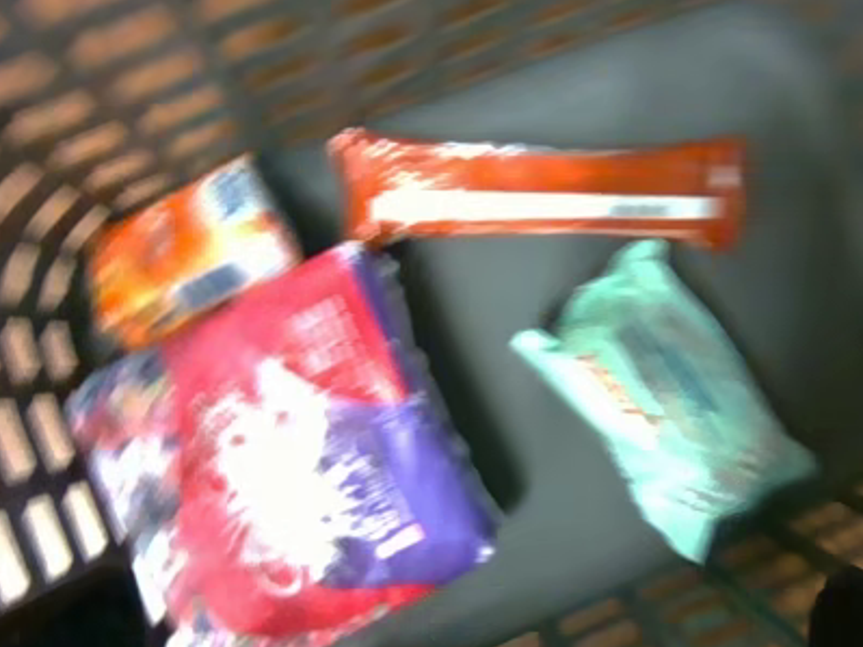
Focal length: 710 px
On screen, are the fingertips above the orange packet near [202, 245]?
no
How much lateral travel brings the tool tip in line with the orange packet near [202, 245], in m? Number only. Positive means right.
-0.104
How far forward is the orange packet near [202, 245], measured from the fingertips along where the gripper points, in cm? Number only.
18.9
